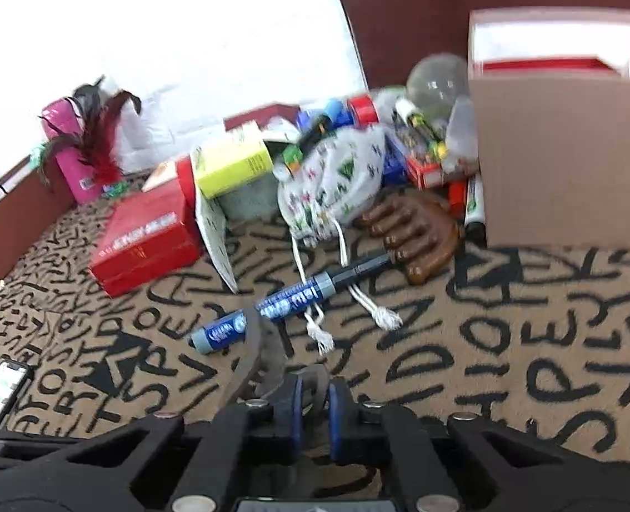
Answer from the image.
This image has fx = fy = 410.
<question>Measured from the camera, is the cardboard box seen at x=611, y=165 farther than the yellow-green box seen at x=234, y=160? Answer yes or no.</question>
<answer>No</answer>
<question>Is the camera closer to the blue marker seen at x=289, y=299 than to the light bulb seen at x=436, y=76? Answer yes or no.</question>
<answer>Yes</answer>
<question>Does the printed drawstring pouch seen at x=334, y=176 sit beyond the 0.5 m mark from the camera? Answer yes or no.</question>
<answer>No</answer>
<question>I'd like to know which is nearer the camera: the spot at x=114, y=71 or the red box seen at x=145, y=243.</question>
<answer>red box seen at x=145, y=243</answer>
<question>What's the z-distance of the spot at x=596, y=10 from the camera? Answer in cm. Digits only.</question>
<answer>30.5</answer>
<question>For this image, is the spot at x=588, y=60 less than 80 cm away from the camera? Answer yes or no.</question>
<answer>Yes</answer>
